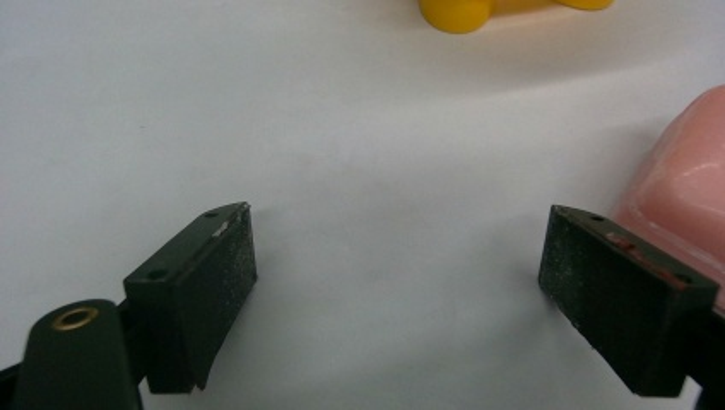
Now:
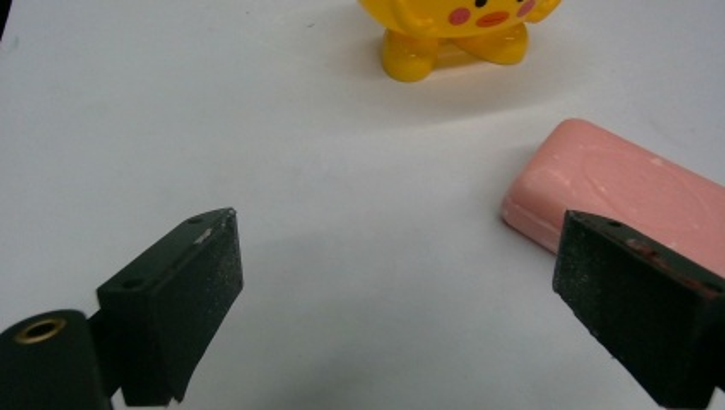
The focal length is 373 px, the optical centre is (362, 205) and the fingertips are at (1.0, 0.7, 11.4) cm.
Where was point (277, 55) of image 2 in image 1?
out of view
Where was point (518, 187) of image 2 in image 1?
[661, 196]
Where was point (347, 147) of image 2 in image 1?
[377, 126]
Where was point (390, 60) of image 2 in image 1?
[432, 3]
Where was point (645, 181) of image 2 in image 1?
out of view
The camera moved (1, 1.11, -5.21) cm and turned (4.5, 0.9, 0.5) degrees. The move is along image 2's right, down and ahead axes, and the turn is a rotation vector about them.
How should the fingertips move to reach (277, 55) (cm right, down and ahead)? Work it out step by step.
Match in image 1: out of view, so can't triangulate
Depth: about 21.8 cm
Right of the camera = (x - centre x) * depth / focal length = (277 - 362) * 21.8 / 373 = -5.0 cm
Down from the camera = (y - centre y) * depth / focal length = (55 - 205) * 21.8 / 373 = -8.8 cm
Offset = (right, down, depth) - fingertips = (-5.0, -8.8, 21.8) - (1.0, 0.7, 11.4) = (-6.0, -9.5, 10.4) cm
Is that point where the fingertips would close? no
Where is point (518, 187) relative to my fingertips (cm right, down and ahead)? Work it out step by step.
Match in image 1: (661, 196)
Lens distortion: small
Corrected for the turn = (661, 196) rotated by (-4.5, -0.9, -0.5) degrees = (652, 223)
Shift in x = 652 - 518 = 134 px
Pixels from centre = 652 - 362 = 290 px
Depth = (focal length * move right - pixels from centre * move ahead) / shift = (373 * 1 - 290 * (-5.21)) / 134 = (373 - (-1510.9)) / 134 = 1883.9 / 134 = 14.1 cm
Right of the camera = (x - centre x) * depth / focal length = (518 - 362) * 14.1 / 373 = 5.9 cm
Down from the camera = (y - centre y) * depth / focal length = (187 - 205) * 14.1 / 373 = -0.7 cm
Offset = (right, down, depth) - fingertips = (5.9, -0.7, 14.1) - (1.0, 0.7, 11.4) = (4.9, -1.4, 2.7) cm
Is that point where the fingertips would close? no
